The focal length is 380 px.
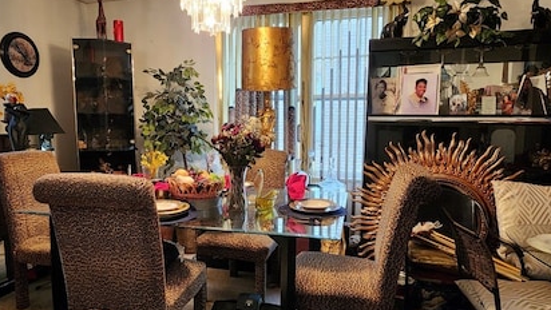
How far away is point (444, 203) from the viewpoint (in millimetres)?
2773

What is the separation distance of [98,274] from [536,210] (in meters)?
2.25

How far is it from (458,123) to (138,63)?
307 centimetres

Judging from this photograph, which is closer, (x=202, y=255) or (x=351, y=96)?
(x=202, y=255)

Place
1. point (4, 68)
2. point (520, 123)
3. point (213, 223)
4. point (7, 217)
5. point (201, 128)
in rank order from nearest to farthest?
point (213, 223) < point (7, 217) < point (520, 123) < point (4, 68) < point (201, 128)

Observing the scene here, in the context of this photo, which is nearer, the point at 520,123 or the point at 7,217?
the point at 7,217

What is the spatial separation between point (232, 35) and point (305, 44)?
74cm

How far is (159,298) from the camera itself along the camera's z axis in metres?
1.50

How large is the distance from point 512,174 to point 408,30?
1.46 metres

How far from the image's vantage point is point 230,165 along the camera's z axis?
6.24 feet

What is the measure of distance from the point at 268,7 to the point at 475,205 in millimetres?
2366

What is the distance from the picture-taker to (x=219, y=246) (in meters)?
2.31

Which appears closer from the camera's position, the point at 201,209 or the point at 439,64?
the point at 201,209

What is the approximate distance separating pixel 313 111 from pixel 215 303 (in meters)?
2.02

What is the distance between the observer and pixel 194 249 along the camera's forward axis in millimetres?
2777

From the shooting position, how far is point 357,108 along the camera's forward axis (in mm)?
3427

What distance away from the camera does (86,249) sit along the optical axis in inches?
58.2

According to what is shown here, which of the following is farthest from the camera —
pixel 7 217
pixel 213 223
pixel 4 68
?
pixel 4 68

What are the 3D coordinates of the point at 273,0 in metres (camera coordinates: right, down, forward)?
(-0.02, -1.44, 3.55)

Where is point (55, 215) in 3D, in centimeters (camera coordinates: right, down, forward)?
(-87, 24, 147)

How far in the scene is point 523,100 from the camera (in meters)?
2.64

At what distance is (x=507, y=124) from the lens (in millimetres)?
2596

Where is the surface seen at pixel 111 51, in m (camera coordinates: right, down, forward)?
(-1.53, -0.96, 3.47)
